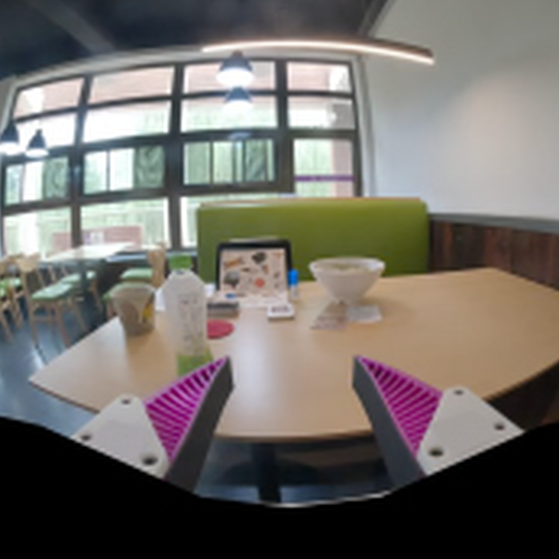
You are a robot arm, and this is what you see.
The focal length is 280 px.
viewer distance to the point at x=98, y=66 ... 221 cm
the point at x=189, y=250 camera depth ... 321 cm
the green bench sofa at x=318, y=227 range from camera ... 147 cm
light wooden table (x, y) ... x=366, y=344
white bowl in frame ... true
